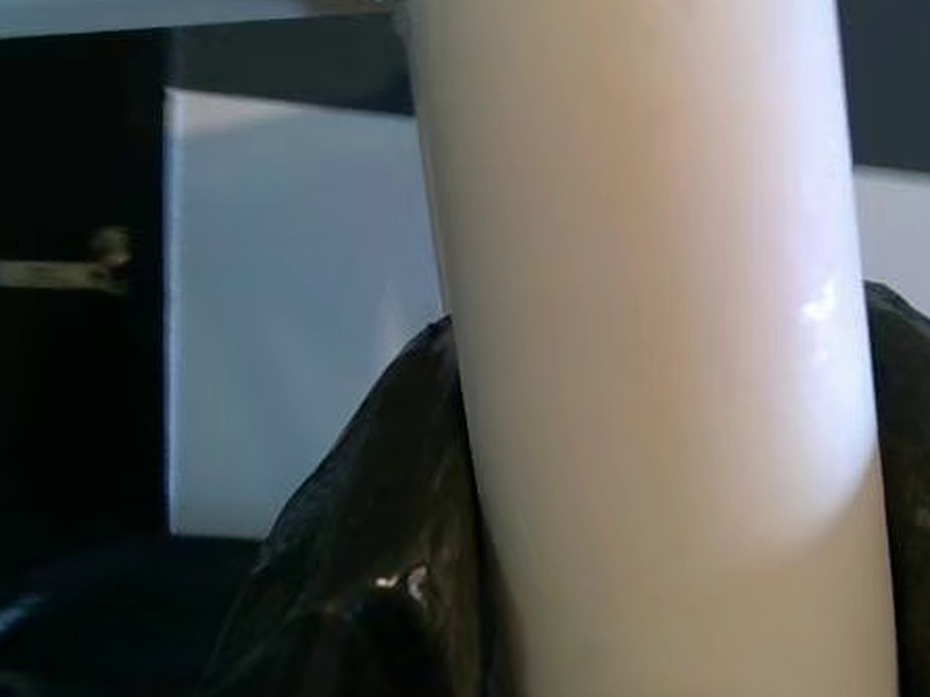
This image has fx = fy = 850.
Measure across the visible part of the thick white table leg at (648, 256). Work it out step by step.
Actual size ≈ 3.3 cm
Edges: (449, 277), (855, 236)
Size in pixels = sqrt((855 - 449)^2 + (277 - 236)^2) = 408 px
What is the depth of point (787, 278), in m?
0.063
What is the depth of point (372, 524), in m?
0.061
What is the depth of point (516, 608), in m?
0.068
